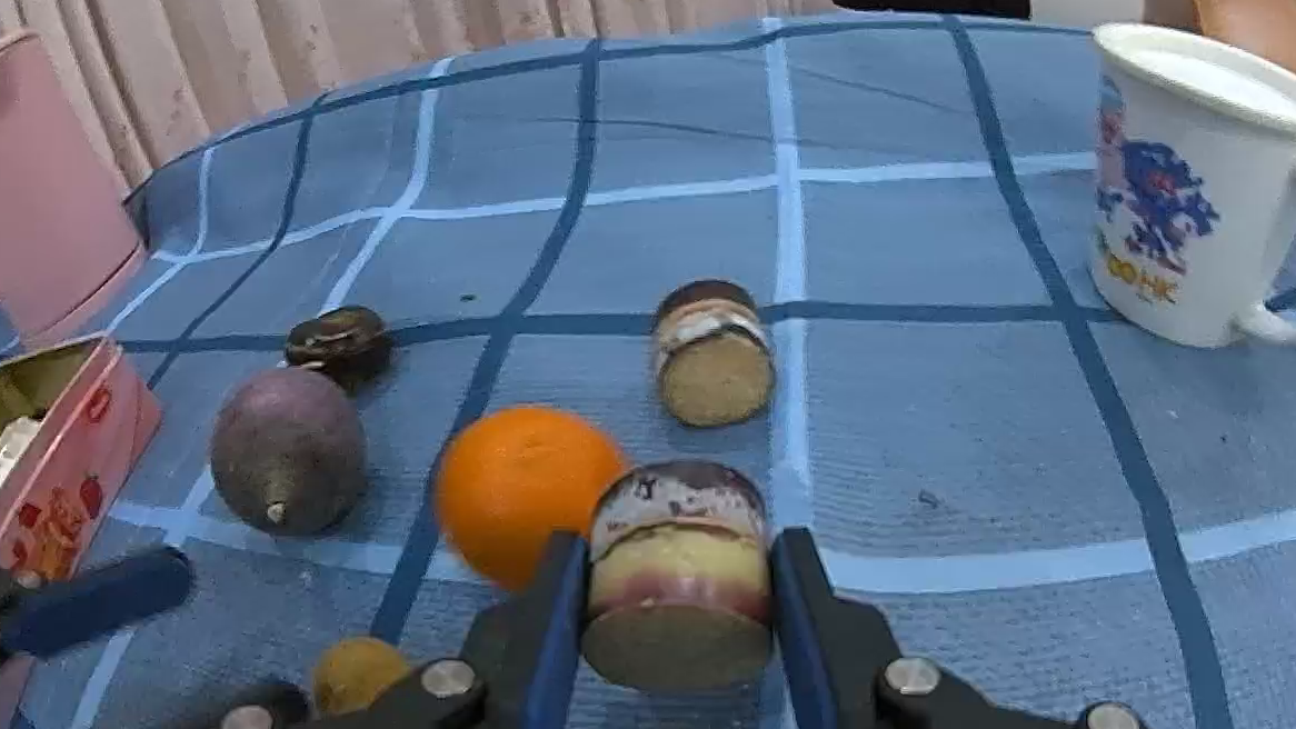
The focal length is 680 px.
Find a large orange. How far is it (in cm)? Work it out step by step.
Pixel: (525, 472)
Endpoints: (451, 544), (592, 425)
Size in pixels = √((592 − 451)² + (544 − 425)²) = 185 px
True size ≈ 4.6 cm
Depth = focal length × true size / size in pixels = 680 × 4.6 / 185 = 16.9 cm
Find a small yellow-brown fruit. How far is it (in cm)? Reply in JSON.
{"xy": [358, 668], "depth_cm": 12.8}
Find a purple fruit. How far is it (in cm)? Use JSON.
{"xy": [290, 448], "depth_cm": 16.5}
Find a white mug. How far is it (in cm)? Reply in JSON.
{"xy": [1209, 141], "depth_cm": 14.7}
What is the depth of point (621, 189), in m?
0.327
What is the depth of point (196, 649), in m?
0.157
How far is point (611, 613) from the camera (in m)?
0.102
